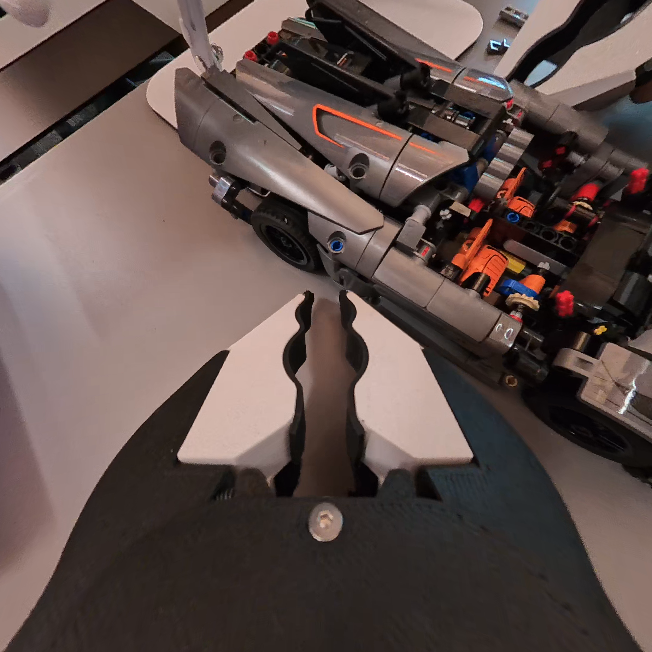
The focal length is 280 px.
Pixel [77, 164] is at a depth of 8 inches.
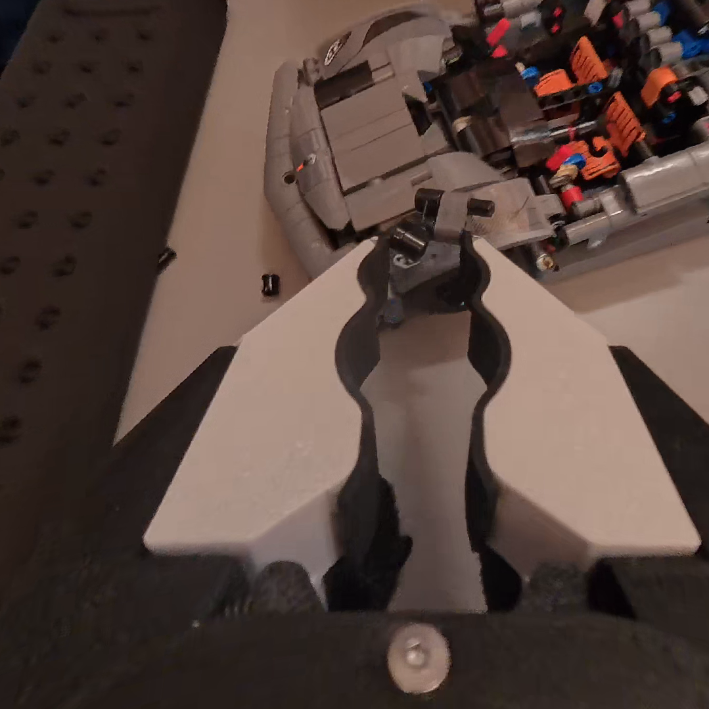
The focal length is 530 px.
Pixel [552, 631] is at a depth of 2 inches.
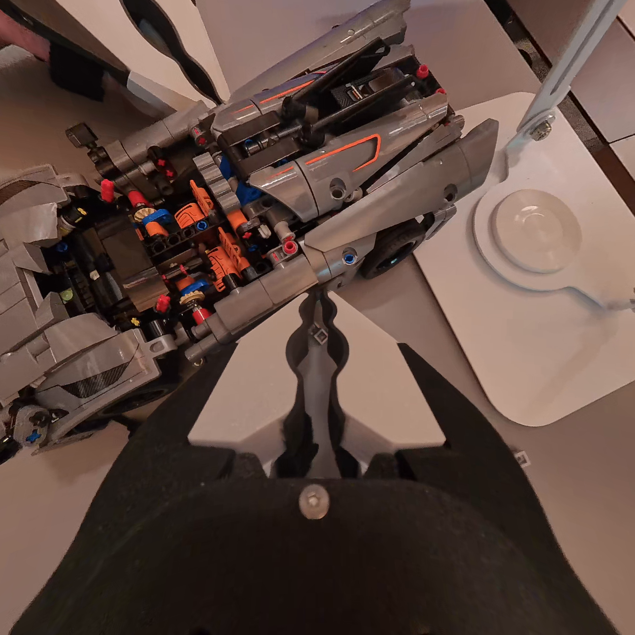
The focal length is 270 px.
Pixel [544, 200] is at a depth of 7 inches.
